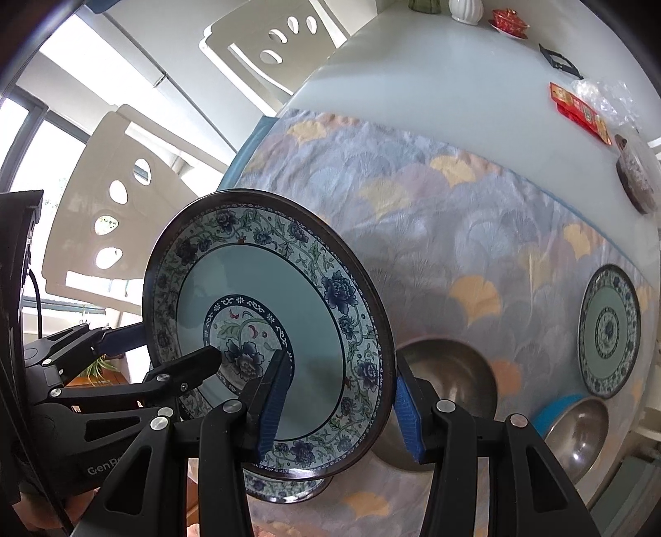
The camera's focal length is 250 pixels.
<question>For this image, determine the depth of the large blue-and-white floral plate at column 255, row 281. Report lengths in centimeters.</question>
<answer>Approximately 13.1cm.</answer>
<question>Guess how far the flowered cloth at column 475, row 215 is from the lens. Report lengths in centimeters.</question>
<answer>24.5cm from the camera.</answer>
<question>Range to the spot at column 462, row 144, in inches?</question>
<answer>Approximately 10.1in.</answer>
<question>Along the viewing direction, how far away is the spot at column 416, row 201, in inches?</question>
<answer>I'd estimate 10.2in.</answer>
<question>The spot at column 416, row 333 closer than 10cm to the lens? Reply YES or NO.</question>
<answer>NO</answer>
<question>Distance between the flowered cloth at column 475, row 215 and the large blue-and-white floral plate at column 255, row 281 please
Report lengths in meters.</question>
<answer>Estimated: 0.245m.</answer>
